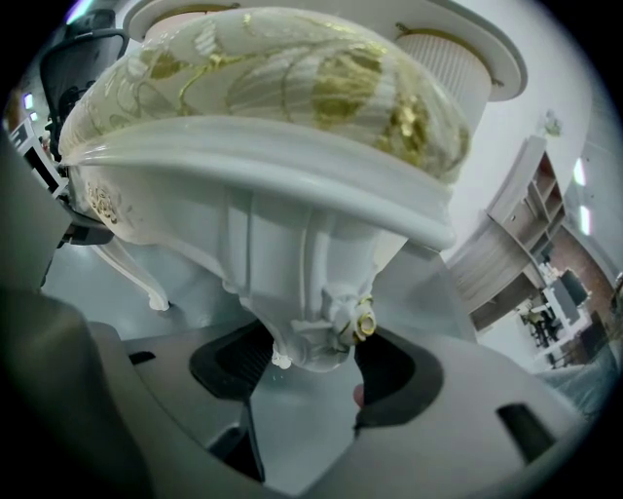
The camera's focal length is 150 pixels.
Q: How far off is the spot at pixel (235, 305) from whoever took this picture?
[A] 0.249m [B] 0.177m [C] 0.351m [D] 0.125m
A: C
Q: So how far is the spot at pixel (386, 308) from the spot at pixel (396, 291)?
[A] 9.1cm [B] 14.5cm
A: A
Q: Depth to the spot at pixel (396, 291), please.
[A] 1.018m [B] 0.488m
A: B
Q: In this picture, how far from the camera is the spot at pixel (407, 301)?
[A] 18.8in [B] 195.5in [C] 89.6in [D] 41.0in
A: A
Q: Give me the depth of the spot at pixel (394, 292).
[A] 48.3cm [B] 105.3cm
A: A
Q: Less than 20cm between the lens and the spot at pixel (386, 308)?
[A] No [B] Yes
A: A
